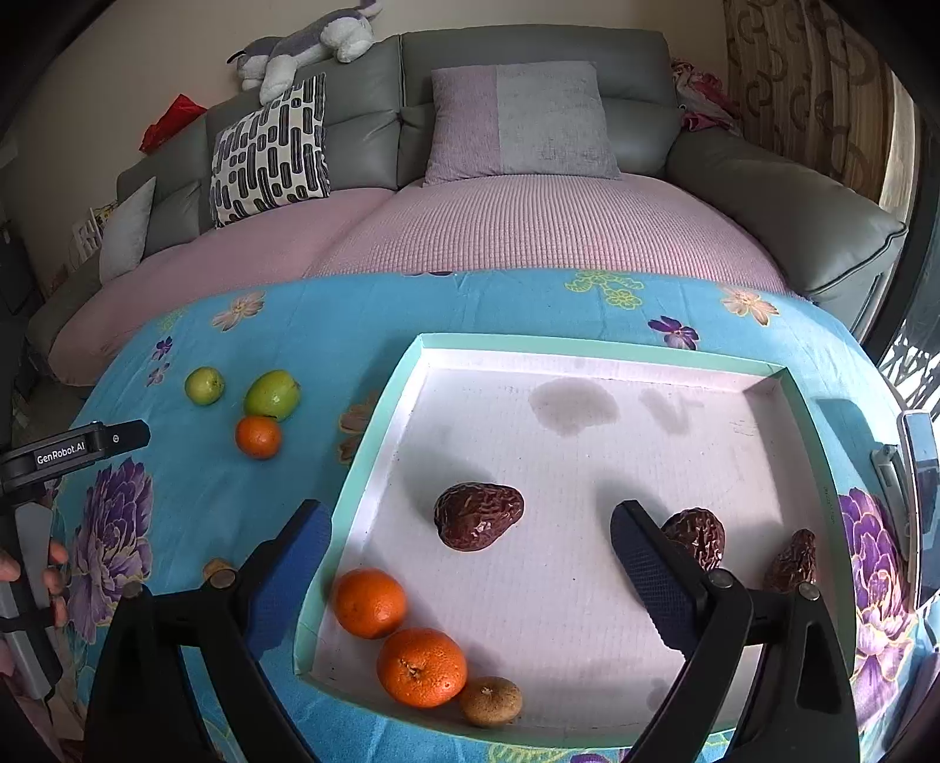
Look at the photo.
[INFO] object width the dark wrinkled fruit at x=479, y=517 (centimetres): 4.4
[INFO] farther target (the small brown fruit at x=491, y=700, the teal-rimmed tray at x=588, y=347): teal-rimmed tray
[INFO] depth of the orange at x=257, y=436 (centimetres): 22.3
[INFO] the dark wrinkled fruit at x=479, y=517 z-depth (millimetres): 162
